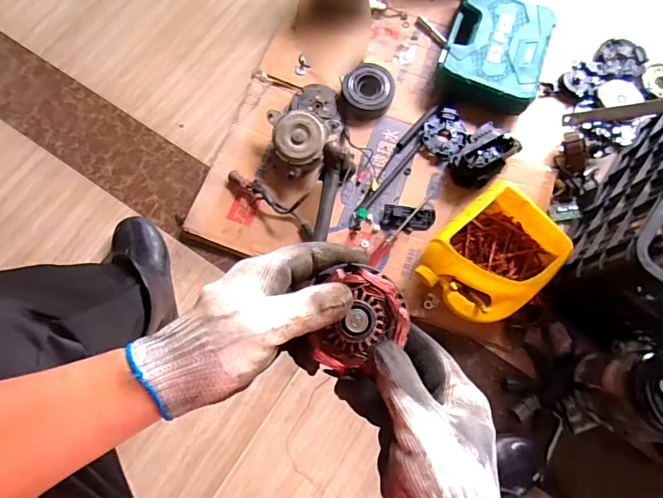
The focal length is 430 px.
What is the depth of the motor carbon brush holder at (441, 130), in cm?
86.1
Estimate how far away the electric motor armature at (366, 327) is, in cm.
29.4
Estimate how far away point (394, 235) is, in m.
0.799
